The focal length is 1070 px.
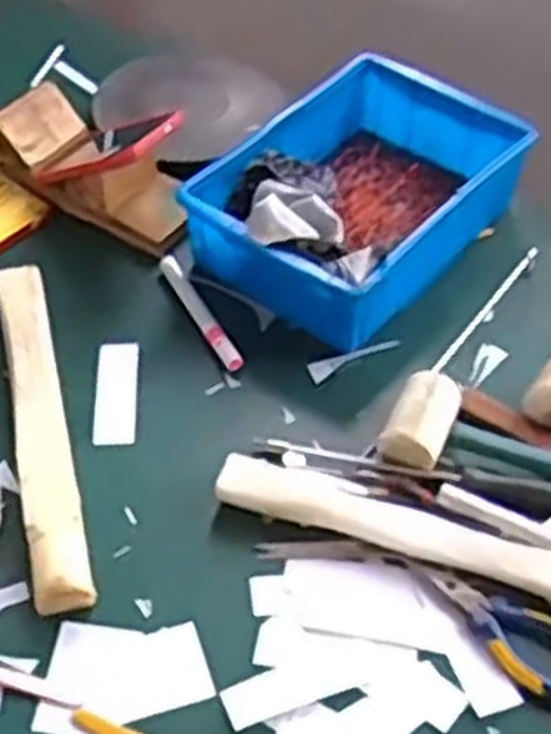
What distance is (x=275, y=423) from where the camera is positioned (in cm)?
88.0

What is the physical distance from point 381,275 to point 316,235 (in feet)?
0.211

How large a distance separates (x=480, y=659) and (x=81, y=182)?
0.589 m

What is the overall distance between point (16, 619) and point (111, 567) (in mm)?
77

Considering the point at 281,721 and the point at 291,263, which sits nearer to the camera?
the point at 281,721

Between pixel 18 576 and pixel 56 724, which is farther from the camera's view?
pixel 18 576

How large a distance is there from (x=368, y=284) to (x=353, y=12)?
3.912ft

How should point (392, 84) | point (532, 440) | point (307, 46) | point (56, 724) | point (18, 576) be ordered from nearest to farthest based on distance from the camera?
point (56, 724) < point (18, 576) < point (532, 440) < point (392, 84) < point (307, 46)

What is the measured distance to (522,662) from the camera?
2.426 feet

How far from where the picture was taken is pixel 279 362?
935mm

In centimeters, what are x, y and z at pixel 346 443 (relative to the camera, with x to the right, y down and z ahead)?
(5.8, 6.4, 88.0)

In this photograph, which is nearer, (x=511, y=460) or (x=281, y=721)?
(x=281, y=721)

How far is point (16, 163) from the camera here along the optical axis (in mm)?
1058

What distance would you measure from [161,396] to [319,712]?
0.309 metres

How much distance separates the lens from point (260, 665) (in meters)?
0.737

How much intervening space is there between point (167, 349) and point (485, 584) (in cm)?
35.1

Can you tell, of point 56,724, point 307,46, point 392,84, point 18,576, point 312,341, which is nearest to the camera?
point 56,724

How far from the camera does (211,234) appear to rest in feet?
3.123

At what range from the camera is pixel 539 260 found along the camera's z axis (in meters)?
1.019

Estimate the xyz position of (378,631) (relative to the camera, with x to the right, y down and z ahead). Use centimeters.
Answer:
(7.3, 18.8, 75.2)

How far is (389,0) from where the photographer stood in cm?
189.8

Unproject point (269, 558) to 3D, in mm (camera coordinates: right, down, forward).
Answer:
(-4, 143, 793)

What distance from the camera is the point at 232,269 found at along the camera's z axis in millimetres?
963
